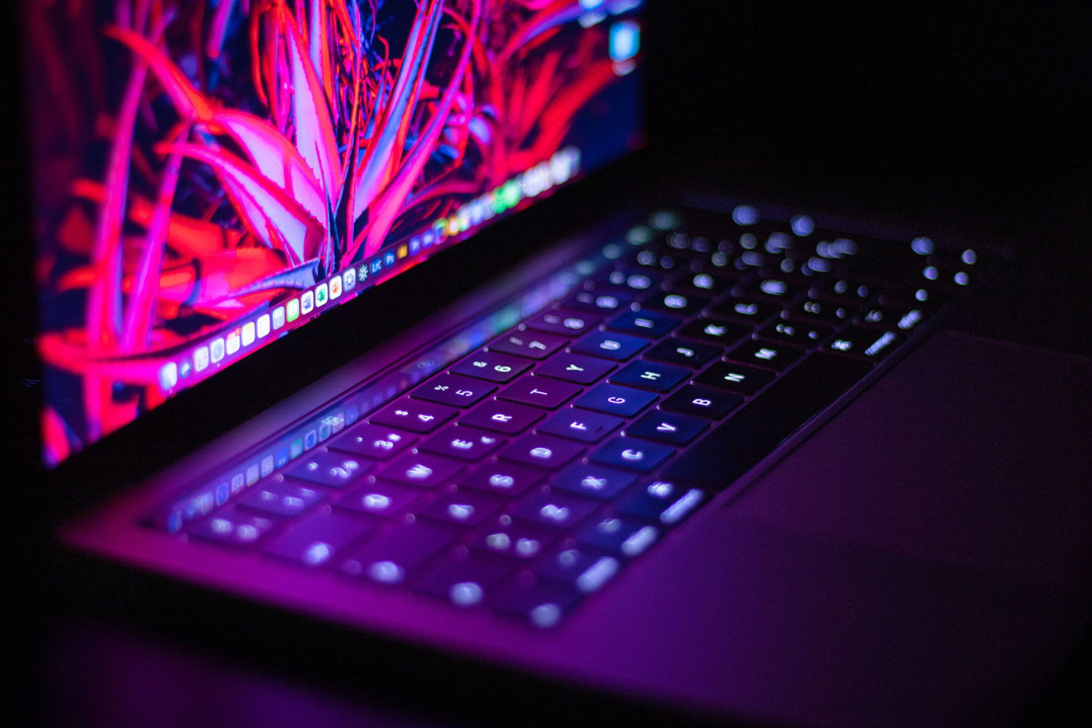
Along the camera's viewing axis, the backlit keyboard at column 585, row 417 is 525 mm out.
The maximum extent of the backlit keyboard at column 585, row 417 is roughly 250 mm.
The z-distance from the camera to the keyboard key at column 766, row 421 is 528 mm.
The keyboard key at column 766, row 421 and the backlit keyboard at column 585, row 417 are 54 mm apart.
